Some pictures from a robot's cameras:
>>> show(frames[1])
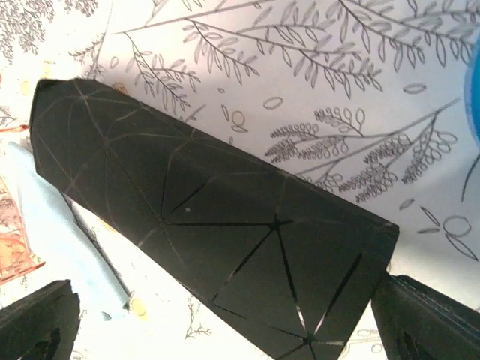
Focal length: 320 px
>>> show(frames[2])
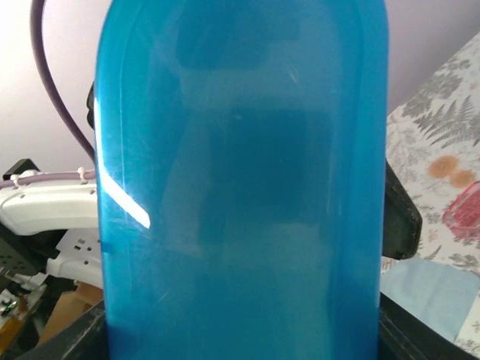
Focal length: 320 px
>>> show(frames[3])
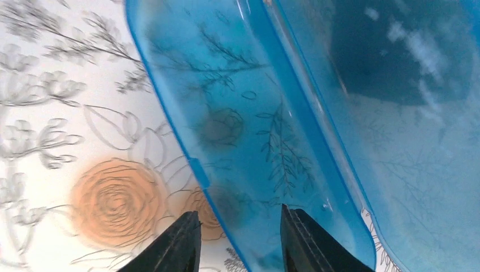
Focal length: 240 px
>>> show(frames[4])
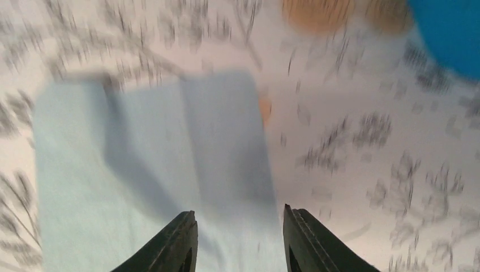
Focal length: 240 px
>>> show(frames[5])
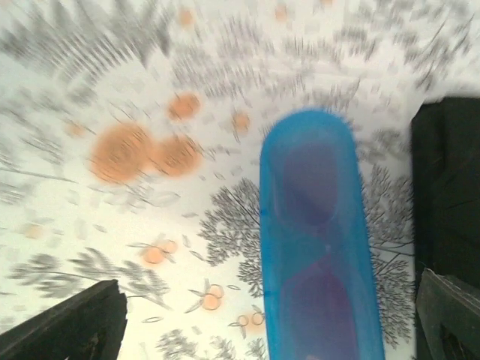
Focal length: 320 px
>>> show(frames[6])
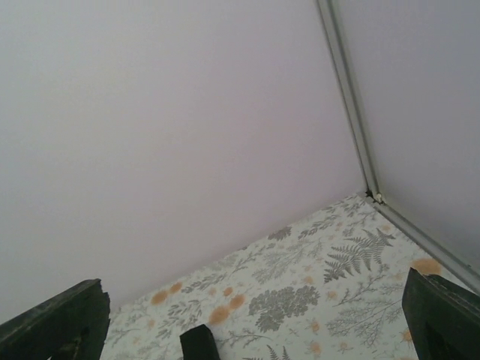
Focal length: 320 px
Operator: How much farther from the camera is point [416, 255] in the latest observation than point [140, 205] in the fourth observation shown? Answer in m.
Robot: 0.390 m
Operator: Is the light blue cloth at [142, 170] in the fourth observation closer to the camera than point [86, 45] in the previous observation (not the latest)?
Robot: yes
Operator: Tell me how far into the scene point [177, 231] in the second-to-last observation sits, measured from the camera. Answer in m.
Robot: about 0.214 m
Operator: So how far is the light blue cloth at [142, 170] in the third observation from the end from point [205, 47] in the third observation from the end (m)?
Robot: about 0.075 m
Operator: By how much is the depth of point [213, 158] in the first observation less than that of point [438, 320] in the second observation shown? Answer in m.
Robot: 0.226 m
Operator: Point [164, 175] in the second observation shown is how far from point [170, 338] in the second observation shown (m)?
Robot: about 0.035 m
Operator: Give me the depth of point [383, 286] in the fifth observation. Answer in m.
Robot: about 0.181 m
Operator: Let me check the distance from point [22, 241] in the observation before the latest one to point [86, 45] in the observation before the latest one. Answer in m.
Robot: about 0.160 m
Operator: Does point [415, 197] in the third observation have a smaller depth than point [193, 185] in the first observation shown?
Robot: no
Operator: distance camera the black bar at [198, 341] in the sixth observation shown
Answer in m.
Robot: about 0.520 m
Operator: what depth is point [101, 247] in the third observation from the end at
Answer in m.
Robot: about 0.136 m
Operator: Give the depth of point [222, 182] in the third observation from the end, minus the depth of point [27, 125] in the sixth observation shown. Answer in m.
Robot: -0.437 m
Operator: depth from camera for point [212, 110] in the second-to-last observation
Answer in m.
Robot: about 0.236 m
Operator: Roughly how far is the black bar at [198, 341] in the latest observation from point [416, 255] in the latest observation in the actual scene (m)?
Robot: about 0.388 m
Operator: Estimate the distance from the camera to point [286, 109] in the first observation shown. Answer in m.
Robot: about 0.122 m
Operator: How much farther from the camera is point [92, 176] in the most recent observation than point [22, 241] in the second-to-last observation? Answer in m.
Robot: 0.394 m
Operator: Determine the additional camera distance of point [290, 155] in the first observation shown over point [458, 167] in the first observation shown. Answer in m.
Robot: about 0.026 m
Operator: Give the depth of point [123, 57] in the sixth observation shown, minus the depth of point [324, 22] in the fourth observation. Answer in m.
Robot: 0.429 m
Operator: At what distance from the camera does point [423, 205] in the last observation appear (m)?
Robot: about 0.561 m
